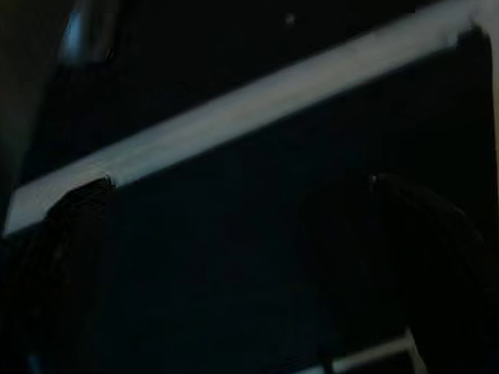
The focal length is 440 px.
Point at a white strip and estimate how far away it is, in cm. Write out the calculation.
Position in the image: (429, 30)
Edges: (232, 91), (249, 131)
Size in pixels = sqrt((249 - 232)^2 + (131 - 91)^2) = 43 px
Physical size ≈ 5.4 cm
Distance from the camera = focal length * physical size / size in pixels = 440 * 5.4 / 43 = 55.3 cm
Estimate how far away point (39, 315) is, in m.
0.067
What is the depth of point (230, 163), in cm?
54.6
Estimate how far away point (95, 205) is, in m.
0.089
